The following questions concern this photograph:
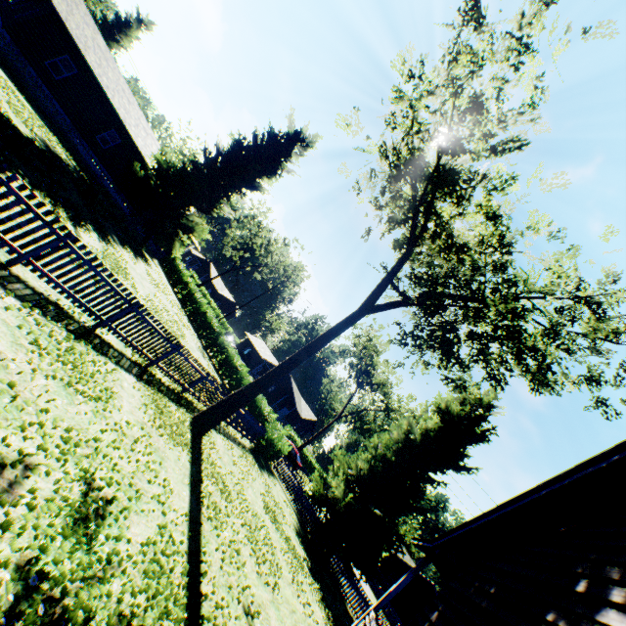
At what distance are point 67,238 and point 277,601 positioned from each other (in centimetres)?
1121

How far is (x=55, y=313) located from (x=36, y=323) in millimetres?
1097

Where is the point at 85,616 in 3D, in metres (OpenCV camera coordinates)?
(-2.64, 3.53, 3.64)

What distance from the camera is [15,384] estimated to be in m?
4.66

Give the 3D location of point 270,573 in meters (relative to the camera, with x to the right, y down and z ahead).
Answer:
(-1.32, 8.09, 9.72)

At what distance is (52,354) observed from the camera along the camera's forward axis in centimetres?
605

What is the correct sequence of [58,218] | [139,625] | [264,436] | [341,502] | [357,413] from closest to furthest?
[139,625] < [58,218] < [341,502] < [264,436] < [357,413]

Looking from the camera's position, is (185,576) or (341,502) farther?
(341,502)

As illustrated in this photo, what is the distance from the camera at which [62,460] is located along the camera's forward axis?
15.3ft

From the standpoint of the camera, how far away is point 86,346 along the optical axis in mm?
7527

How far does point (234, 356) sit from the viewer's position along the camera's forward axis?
27.5 m

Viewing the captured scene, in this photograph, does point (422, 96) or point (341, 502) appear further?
point (341, 502)

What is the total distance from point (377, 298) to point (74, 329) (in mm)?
11102

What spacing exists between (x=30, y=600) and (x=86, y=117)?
105 ft

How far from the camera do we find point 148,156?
28297 millimetres

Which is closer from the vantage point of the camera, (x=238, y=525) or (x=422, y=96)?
(x=238, y=525)

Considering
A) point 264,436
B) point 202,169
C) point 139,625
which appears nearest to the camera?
point 139,625

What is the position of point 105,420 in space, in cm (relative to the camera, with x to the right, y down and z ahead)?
(-429, 221, 646)

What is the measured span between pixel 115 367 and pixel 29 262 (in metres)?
3.17

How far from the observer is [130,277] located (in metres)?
16.9

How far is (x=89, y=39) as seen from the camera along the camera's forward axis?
75.9 feet

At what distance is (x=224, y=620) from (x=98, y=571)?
11.3 feet

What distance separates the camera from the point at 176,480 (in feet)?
25.6
